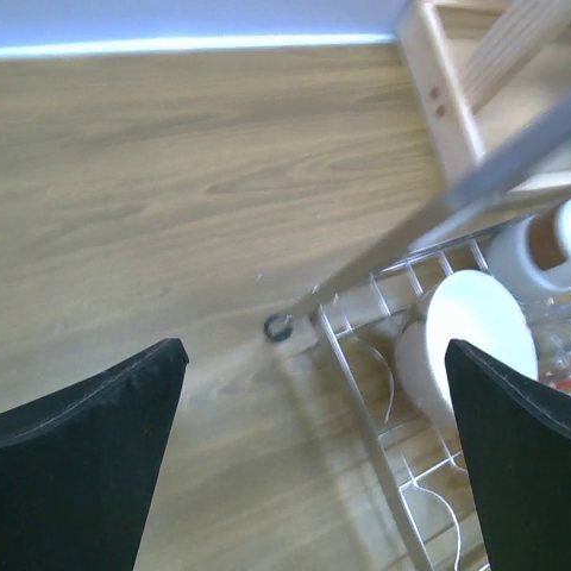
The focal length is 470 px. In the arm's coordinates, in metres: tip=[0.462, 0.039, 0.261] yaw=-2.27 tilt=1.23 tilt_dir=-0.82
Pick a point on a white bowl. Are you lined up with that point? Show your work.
White bowl: pixel (471, 308)
Spot straight below the gripper: (227, 411)
Gap right in the picture: about 0.165 m
Gap up in the picture: about 0.071 m
Picture right, in the arm's axes = (cos(yaw), sin(yaw)) = (cos(-2.27), sin(-2.27)) = (-0.644, -0.765)
Picture up, in the arm's axes = (-sin(yaw), cos(yaw)) = (0.765, -0.644)
Move = gap right * picture right + gap up * picture up = 0.165 * (-0.644, -0.765) + 0.071 * (0.765, -0.644) = (-0.052, -0.172) m
New position = tip + move = (0.462, 0.039) + (-0.052, -0.172) = (0.410, -0.133) m
Distance to move = sqrt((-0.052)^2 + (-0.172)^2) = 0.180 m
Lined up (within 0.02 m)? 0.180 >= 0.02, so no
